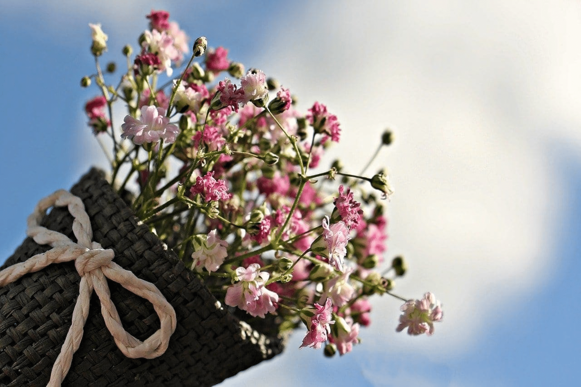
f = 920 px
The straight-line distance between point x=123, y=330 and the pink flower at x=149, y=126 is 0.038 m.
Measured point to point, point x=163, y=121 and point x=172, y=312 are 0.036 m apart.
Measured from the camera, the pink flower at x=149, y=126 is 0.173 m away.
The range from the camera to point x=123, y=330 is 0.171 m.
